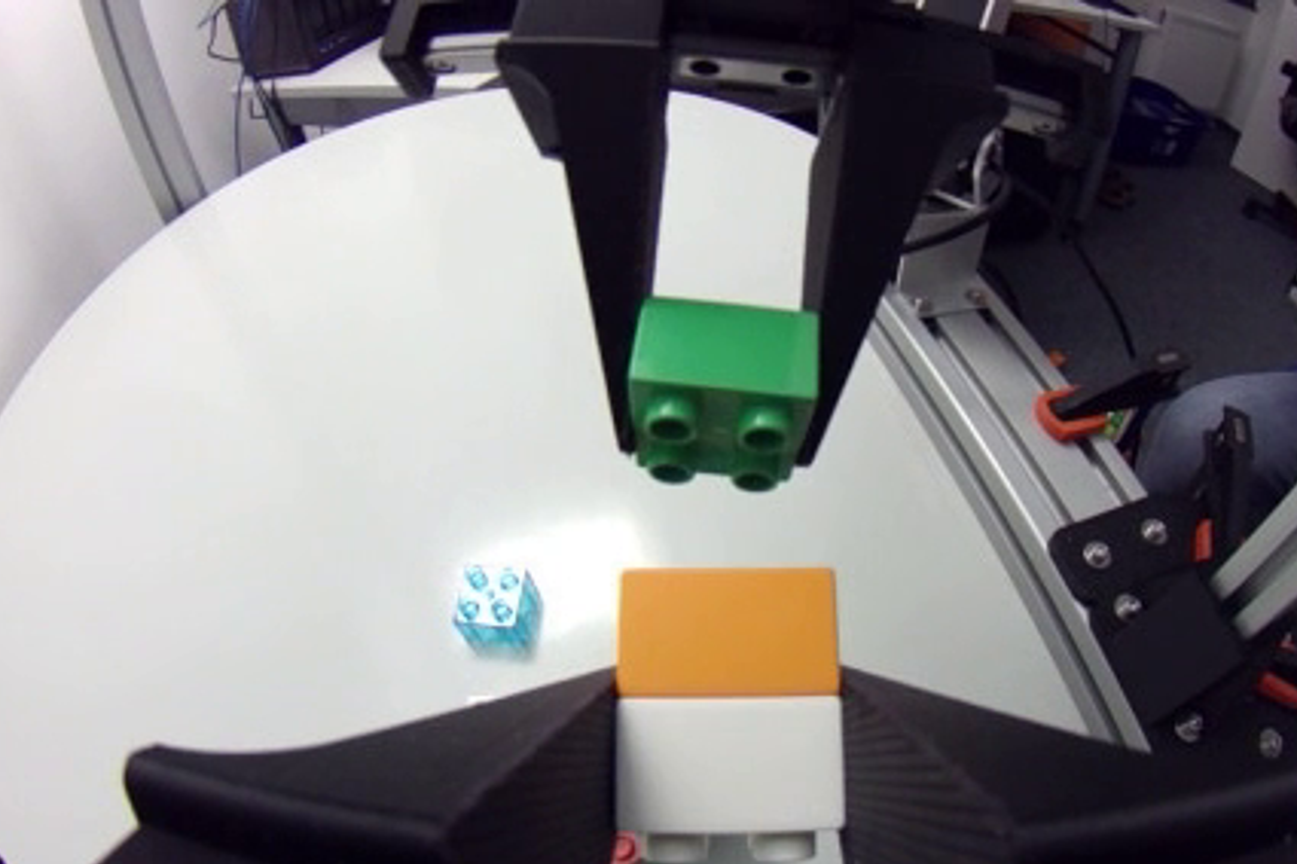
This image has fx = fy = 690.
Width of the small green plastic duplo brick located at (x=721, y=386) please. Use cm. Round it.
3
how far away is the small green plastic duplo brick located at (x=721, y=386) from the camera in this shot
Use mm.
111
